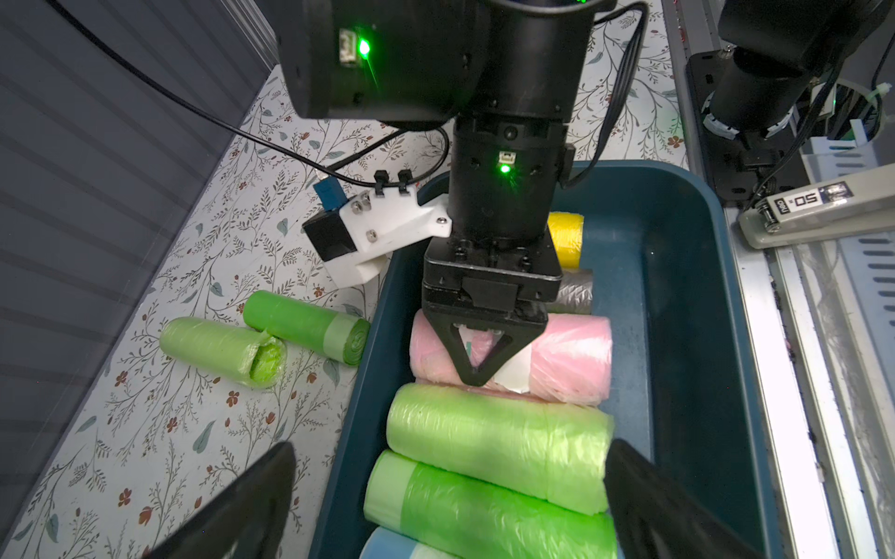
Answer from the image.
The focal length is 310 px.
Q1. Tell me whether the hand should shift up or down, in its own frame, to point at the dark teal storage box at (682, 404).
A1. down

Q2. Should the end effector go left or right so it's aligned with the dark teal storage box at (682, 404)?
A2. right

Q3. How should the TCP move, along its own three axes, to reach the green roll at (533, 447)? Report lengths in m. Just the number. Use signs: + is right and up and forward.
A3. 0.048, -0.070, 0.054

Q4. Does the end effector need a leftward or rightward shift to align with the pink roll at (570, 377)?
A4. right

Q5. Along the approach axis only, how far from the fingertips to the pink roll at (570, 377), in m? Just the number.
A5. 0.081

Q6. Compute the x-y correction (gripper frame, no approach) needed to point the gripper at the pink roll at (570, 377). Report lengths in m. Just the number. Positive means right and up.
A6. 0.074, -0.048

